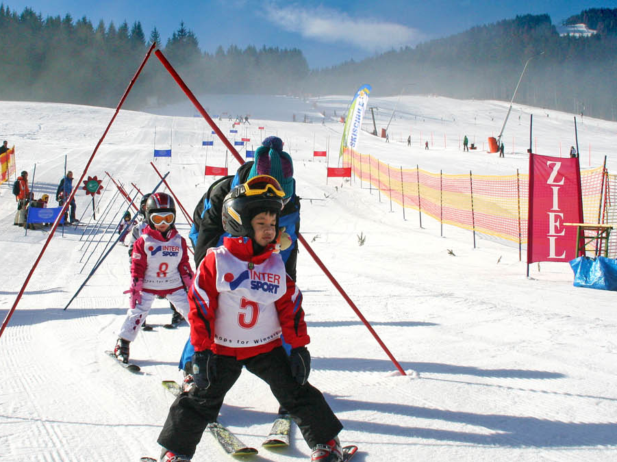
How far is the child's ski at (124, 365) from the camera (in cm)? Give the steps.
Edges: (104, 352), (141, 372)
Actual size ≈ 36.2 cm
Apparent size = √((141 - 104)² + (372 - 352)²) = 42 px
Focal length ≈ 510 px
Depth = focal length × actual size / apparent size = 510 × 36.2 / 42 = 439.6 cm
